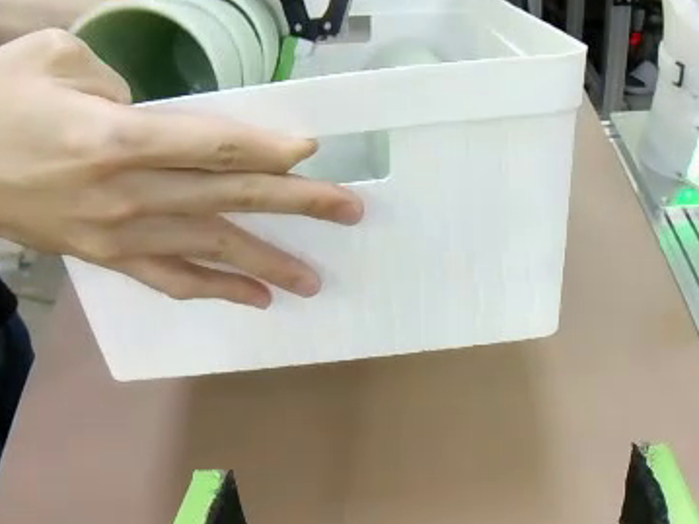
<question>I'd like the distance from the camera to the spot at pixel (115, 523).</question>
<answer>49.3 cm</answer>
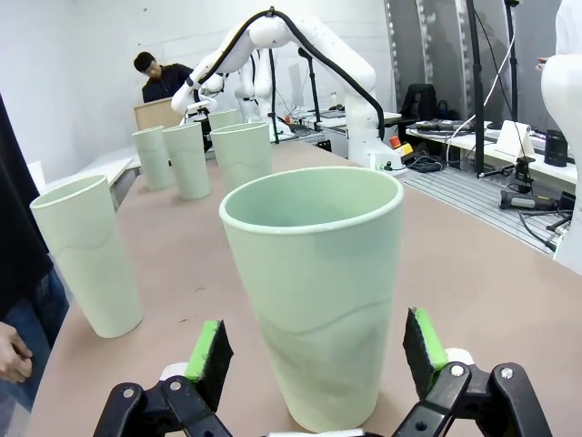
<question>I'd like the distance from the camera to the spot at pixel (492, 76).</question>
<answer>268.3 cm</answer>
